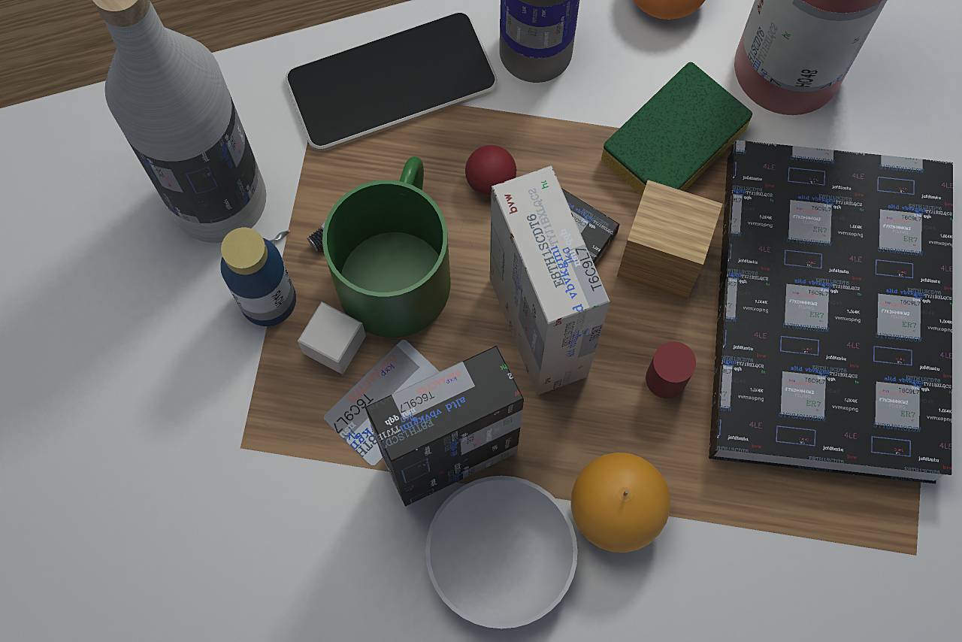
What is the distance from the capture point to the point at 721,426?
0.937m

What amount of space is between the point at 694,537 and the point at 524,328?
0.198 meters

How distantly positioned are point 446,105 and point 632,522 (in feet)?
1.212

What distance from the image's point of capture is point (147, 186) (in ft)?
3.383

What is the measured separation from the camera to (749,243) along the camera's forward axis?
0.980 m

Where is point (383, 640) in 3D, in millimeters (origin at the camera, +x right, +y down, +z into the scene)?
(-69, 226, 925)

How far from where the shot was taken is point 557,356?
35.17 inches

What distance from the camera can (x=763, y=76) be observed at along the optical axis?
1.014m

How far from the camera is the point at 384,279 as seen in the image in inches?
39.48

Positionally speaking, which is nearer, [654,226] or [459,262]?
[654,226]

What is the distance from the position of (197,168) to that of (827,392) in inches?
18.61

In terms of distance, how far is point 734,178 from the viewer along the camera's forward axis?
996 mm

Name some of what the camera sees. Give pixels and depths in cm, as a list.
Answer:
- book [835,313]: 96.3 cm

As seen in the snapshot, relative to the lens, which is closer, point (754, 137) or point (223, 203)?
point (223, 203)

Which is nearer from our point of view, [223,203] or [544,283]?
[544,283]

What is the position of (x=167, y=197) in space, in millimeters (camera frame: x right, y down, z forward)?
(-227, -89, 946)

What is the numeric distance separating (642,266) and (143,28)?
0.401 m

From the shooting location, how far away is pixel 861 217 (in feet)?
3.235
